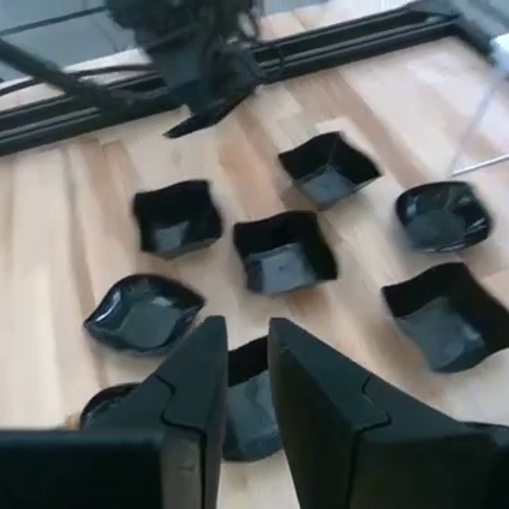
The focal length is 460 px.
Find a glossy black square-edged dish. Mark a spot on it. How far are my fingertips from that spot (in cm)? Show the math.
Where the fingertips would meet: at (248, 334), depth ≈ 10.9 cm
Glossy black square-edged dish: at (453, 318), depth ≈ 40.1 cm
Ahead = object depth − fingertip depth = 40.1 − 10.9 = 29.2 cm
Right of the fingertips ≈ 20.8 cm
Down from the fingertips ≈ 3.6 cm
Distance = √(ahead² + right² + down²) = √(29.2² + 20.8² + 3.6²) = 36.0 cm
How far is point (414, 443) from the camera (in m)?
0.05
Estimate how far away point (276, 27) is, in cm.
71.8
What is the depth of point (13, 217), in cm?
55.4
